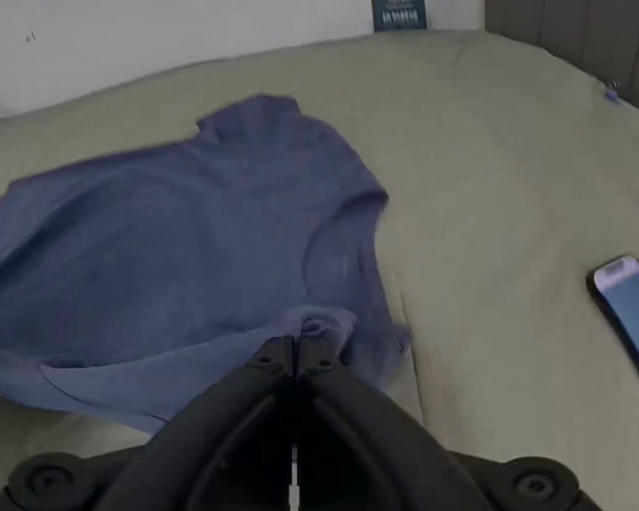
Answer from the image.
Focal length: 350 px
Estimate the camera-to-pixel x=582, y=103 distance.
17.1 inches
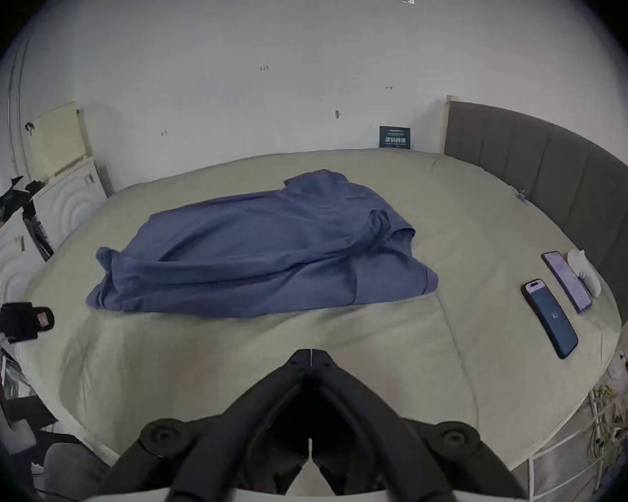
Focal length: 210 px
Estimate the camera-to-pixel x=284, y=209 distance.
16.9 inches
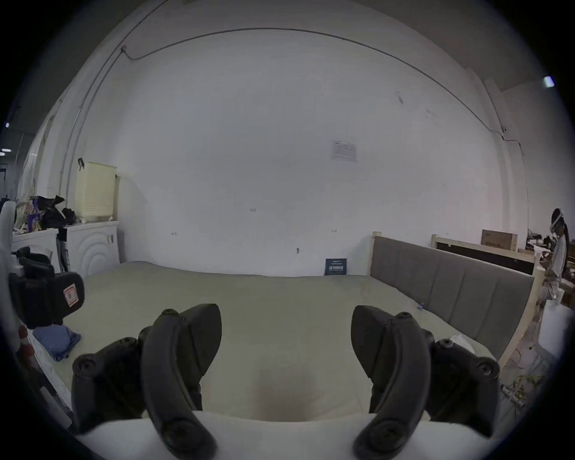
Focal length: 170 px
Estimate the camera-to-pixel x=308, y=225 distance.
48.4 inches
